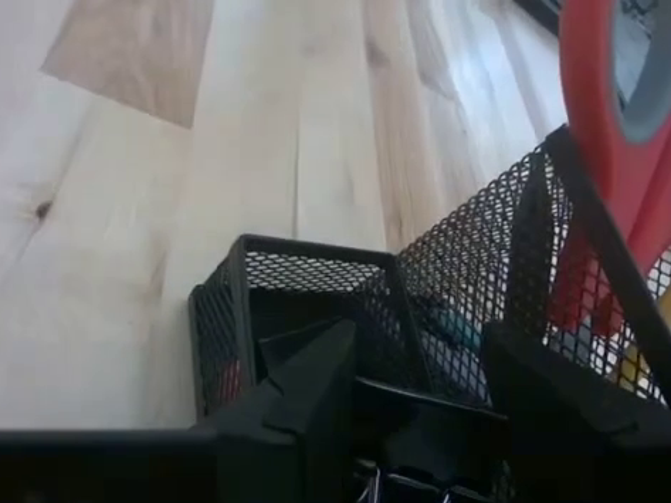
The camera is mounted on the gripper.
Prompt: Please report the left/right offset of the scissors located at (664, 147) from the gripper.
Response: 6.0 cm right.

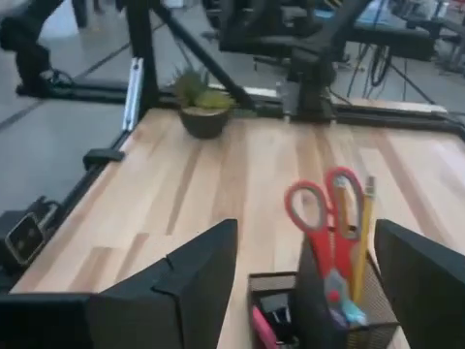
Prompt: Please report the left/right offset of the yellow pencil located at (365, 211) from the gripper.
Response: 6.9 cm right.

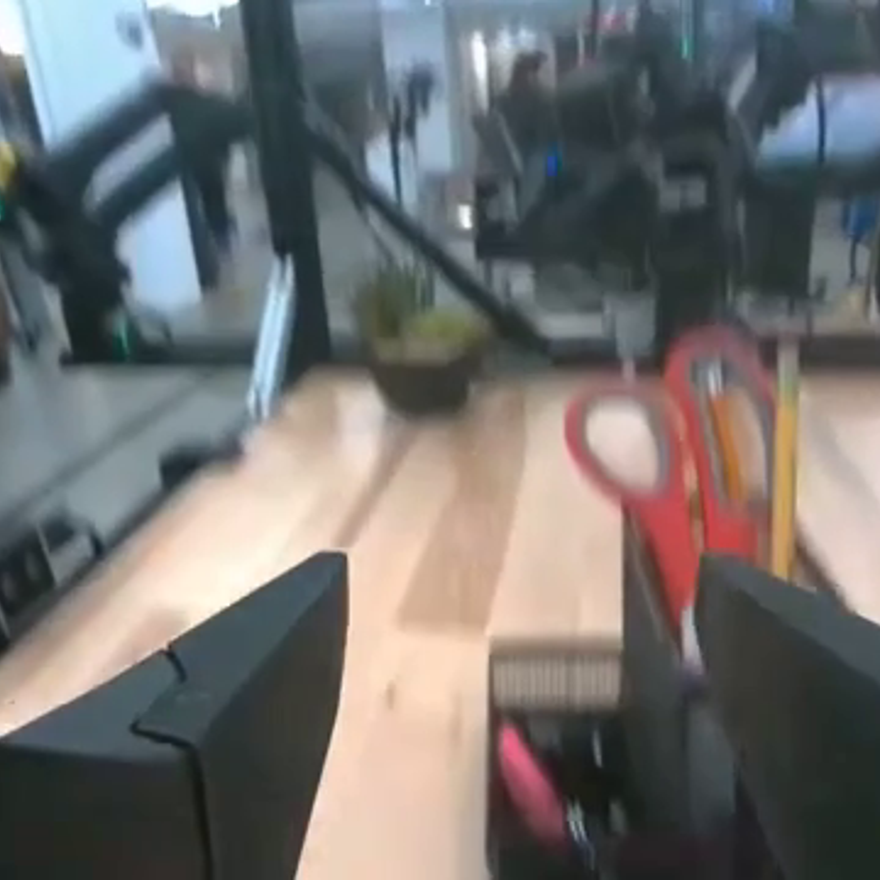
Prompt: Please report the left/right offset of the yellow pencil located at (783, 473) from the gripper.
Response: 10.0 cm right.

